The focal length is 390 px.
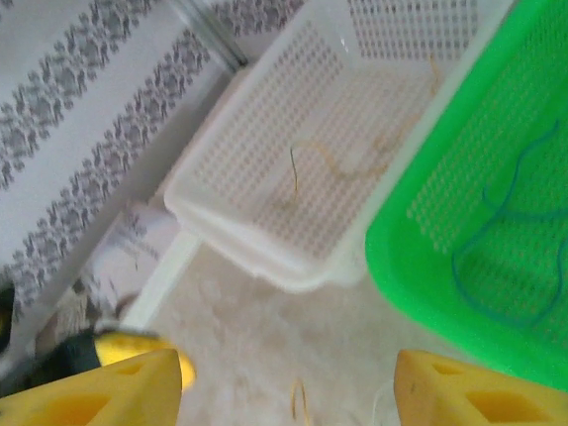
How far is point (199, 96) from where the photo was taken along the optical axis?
76.8 centimetres

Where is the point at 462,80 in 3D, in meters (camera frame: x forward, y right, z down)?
(0.300, 0.138, -0.102)

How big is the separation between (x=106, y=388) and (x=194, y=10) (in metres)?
0.750

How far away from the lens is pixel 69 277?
0.669m

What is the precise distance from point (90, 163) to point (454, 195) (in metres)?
0.579

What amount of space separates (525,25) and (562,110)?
0.089m

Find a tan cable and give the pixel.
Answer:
(331, 162)

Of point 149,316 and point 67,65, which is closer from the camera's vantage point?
point 149,316

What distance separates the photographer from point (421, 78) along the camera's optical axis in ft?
1.518

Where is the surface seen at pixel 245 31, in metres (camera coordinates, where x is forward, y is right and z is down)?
(0.711, -0.069, -0.329)

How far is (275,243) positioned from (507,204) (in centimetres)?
23.6

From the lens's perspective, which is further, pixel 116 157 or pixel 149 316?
pixel 116 157

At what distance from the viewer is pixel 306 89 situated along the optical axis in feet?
1.694

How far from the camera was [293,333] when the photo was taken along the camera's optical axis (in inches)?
15.14

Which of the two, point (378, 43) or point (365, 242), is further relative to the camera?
point (378, 43)

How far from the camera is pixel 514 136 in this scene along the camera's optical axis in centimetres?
33.4

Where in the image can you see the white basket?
(267, 178)

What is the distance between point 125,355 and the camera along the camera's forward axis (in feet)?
0.782

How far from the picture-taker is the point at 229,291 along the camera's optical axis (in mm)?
460
